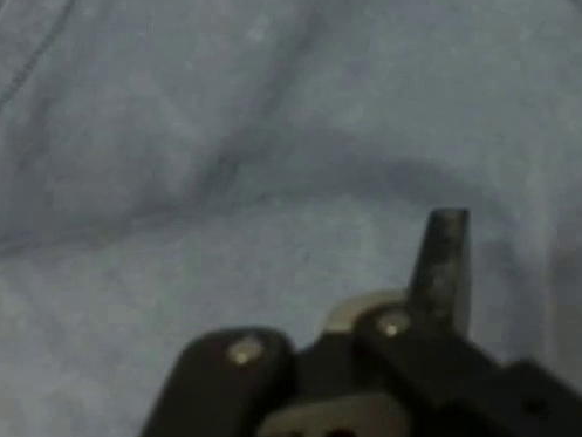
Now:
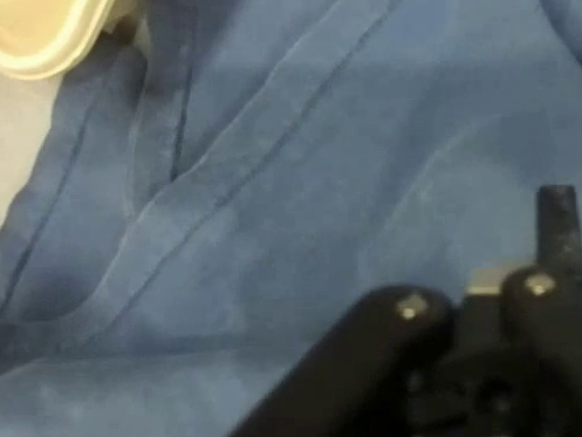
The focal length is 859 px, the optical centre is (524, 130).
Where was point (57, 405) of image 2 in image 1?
out of view
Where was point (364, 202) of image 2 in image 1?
[170, 55]
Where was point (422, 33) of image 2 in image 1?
out of view
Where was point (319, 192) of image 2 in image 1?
[121, 52]
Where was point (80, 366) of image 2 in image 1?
out of view
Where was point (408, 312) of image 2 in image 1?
on the gripper
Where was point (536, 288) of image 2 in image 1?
on the gripper
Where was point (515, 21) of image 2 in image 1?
out of view
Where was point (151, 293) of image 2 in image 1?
out of view
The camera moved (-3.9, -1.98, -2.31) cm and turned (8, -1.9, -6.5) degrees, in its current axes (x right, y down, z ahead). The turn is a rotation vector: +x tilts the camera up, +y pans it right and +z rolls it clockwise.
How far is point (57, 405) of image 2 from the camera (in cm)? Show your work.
Match in image 1: out of view, so can't triangulate
Estimated depth ≈ 25.7 cm
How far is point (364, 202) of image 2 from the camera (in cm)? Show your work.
Match in image 1: (170, 55)
Lens distortion: small
With the camera's turn undone = (170, 55) rotated by (-8, 1.9, 6.5) degrees = (208, 138)
Parallax in x = 208 - 364 = -156 px
Pixels from centre = 208 - 524 = -316 px
Depth = (focal length · move right - pixels from centre · move ahead) / parallax = (859 · (-3.9) - (-316) · (-2.31)) / (-156) = (-3350.1 - 729.96) / (-156) = -4080.06 / (-156) = 26.2 cm
